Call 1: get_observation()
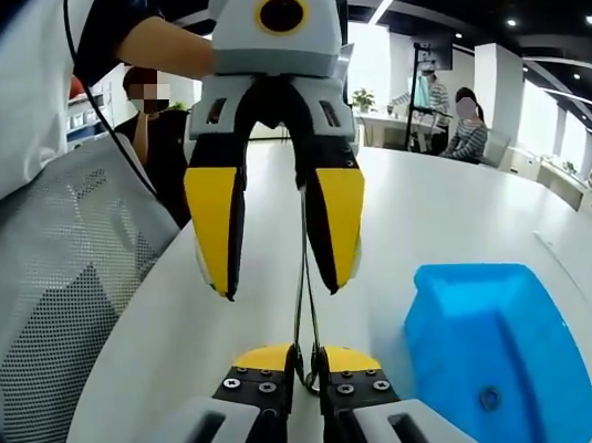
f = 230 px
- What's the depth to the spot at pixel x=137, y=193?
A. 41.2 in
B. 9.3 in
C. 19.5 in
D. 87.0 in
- B.
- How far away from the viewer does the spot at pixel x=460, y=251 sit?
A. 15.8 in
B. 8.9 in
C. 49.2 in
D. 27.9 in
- B.
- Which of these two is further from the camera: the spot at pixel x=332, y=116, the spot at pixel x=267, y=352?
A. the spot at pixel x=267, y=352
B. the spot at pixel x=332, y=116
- B.
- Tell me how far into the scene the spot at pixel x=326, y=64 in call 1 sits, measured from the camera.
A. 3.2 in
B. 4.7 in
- B.
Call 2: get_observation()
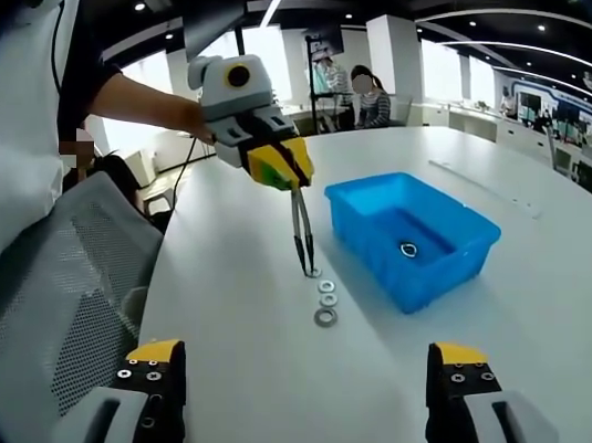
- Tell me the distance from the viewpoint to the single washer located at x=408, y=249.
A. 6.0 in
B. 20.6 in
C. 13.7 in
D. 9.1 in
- D.
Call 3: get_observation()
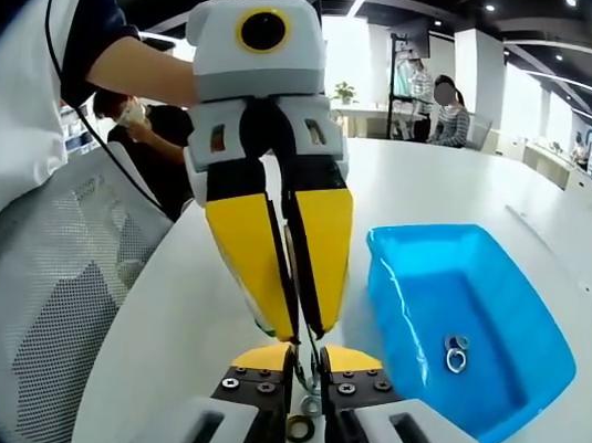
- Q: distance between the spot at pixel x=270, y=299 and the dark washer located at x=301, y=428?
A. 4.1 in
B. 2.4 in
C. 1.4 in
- A.
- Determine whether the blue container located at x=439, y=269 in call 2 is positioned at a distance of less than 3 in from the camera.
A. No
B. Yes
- A.
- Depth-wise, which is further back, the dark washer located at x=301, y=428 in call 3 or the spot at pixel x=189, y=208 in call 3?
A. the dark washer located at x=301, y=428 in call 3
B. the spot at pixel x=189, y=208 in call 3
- B.
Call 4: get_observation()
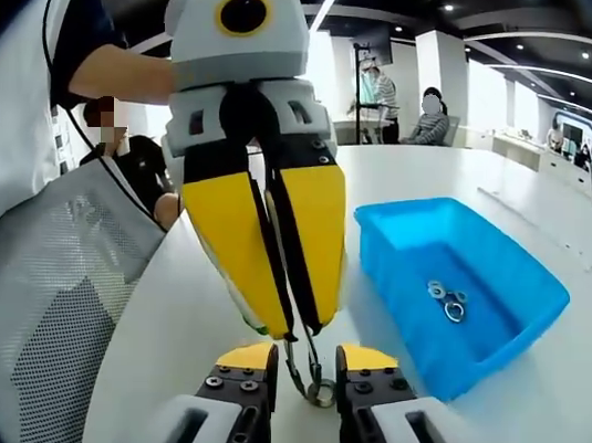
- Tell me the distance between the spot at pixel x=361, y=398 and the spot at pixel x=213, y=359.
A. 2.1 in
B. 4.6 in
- B.
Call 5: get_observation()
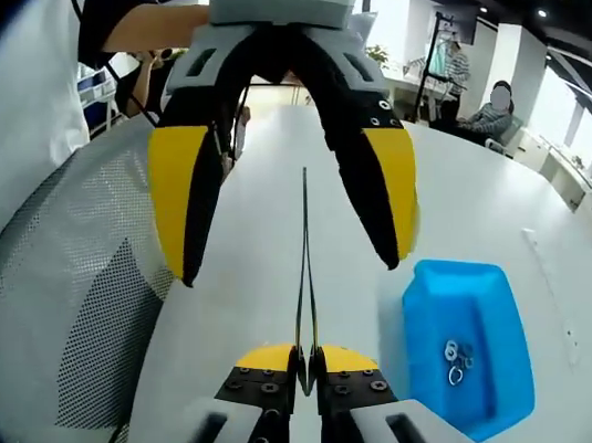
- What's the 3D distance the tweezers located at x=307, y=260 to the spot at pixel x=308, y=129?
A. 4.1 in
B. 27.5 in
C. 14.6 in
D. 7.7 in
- C.
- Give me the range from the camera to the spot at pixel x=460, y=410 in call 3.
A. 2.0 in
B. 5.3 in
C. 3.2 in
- C.
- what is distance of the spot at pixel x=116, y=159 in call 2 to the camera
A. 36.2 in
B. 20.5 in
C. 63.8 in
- A.
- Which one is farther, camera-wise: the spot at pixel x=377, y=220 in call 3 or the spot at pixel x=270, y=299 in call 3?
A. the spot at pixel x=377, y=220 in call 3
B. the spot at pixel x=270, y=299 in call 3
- A.
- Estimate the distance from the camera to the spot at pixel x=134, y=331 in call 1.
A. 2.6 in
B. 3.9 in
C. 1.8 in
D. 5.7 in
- D.
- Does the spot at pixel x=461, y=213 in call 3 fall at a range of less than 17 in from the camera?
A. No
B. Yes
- B.
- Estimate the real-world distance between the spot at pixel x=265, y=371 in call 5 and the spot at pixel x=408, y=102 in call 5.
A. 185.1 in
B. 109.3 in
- B.
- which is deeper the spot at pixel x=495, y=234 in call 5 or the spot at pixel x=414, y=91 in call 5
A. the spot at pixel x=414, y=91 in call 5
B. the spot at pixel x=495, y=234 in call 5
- A.
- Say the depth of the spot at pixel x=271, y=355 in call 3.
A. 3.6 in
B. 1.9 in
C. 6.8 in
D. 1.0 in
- A.
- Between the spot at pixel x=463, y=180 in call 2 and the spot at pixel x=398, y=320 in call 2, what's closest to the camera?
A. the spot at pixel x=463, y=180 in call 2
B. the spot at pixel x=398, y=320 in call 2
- B.
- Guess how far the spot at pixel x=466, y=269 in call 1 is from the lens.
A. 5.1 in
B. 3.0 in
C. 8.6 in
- A.
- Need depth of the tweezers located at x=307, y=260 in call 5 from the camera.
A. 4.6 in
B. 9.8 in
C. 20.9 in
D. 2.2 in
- B.
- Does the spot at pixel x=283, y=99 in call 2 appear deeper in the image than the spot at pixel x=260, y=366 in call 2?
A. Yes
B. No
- A.
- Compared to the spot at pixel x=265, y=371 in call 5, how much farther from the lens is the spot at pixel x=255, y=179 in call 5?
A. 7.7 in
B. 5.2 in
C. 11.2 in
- C.
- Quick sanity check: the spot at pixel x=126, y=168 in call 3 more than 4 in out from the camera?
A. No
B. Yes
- B.
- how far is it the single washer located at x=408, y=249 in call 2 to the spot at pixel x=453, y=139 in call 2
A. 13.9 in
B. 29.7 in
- B.
